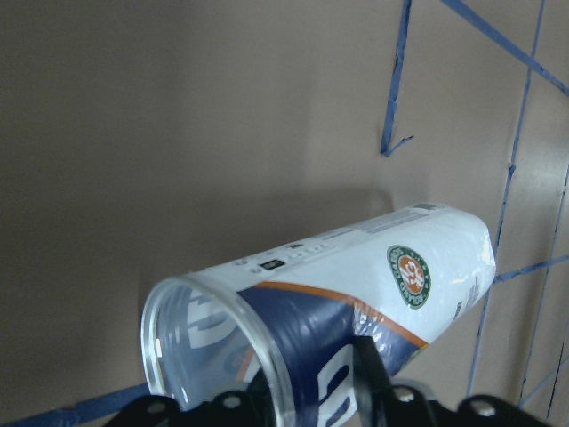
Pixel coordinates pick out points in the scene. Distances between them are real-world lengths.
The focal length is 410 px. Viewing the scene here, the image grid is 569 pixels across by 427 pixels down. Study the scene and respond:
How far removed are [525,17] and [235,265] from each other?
16.14 inches

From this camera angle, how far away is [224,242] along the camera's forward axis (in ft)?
0.662

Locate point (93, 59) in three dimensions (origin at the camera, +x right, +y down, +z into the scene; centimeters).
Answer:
(-7.0, -5.5, 14.7)

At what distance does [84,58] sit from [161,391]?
135mm

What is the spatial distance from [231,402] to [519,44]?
43.3cm

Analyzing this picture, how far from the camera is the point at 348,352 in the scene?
0.484 ft

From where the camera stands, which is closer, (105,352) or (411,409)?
(411,409)

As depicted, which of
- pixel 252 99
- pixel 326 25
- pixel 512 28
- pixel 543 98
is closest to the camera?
pixel 252 99

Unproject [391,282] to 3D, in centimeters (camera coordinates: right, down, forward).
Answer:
(4.4, 2.9, 17.4)

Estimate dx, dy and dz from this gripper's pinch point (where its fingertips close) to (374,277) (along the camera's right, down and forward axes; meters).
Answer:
(0.024, -0.032, 0.009)

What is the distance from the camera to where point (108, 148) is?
0.513ft

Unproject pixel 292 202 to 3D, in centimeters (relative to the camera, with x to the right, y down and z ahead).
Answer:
(0.3, -0.6, 22.9)

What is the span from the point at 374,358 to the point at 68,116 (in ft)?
0.444

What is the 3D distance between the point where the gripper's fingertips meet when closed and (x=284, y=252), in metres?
0.045

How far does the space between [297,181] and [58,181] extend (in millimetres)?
119

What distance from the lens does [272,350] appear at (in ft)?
0.413

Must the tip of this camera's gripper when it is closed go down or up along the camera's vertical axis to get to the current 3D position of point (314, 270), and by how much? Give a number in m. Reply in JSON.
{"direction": "up", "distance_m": 0.036}

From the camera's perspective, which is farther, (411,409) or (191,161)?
(191,161)

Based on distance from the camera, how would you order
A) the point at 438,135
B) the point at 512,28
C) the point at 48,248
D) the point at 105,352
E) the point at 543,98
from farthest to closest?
the point at 543,98
the point at 512,28
the point at 438,135
the point at 105,352
the point at 48,248

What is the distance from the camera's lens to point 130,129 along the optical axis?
160mm

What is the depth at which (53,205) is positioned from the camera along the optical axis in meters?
0.147

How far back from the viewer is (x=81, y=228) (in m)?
0.155

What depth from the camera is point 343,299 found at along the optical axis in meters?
0.152

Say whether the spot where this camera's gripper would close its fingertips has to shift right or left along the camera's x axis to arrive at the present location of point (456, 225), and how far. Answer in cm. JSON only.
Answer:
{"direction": "right", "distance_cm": 8.6}

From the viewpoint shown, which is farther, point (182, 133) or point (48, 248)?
point (182, 133)

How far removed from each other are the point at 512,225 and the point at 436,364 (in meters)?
0.194

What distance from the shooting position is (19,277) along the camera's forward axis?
0.144 m
